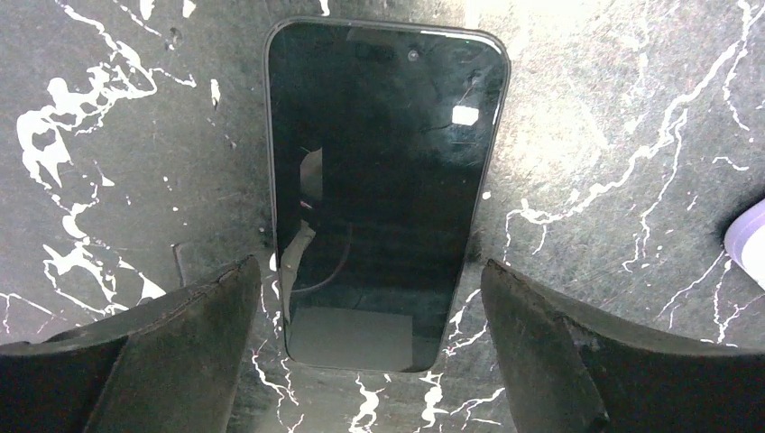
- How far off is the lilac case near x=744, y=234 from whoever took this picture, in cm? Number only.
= 13.9
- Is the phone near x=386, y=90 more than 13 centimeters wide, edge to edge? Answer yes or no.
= No
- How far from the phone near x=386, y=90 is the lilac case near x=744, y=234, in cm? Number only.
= 13.9
